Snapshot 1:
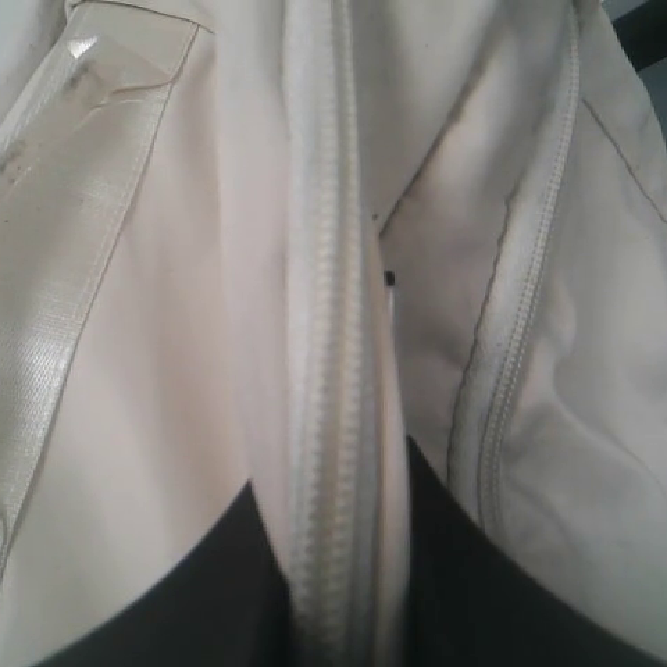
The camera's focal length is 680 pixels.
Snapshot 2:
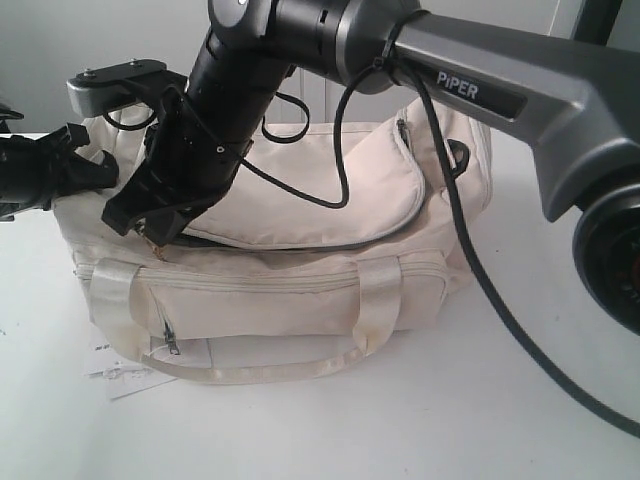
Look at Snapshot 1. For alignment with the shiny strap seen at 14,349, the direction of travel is left.
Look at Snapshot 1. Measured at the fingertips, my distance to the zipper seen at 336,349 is 0.038 metres.
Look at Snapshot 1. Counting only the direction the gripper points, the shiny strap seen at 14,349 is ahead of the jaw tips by 0.072 metres.
